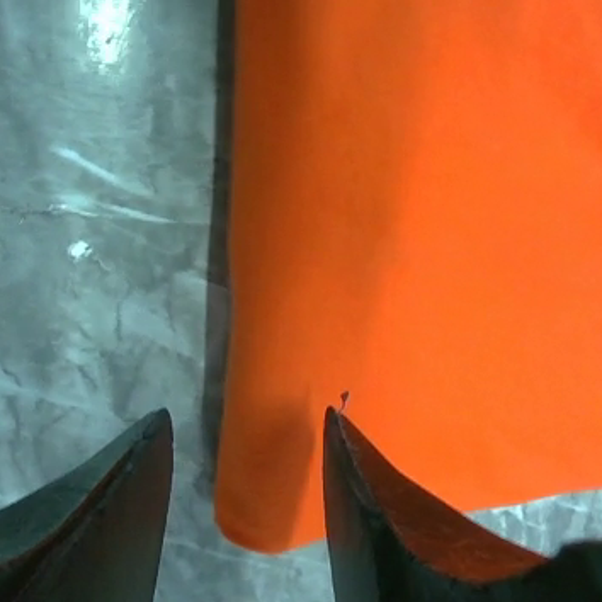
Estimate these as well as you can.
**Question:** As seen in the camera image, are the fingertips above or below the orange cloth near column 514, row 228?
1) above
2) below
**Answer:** 2

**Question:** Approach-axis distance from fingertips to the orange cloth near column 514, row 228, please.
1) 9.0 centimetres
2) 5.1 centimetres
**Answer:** 2

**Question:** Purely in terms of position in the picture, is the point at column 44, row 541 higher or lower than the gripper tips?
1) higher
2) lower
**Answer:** 2

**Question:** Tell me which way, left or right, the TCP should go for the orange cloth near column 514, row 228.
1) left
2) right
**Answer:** 2

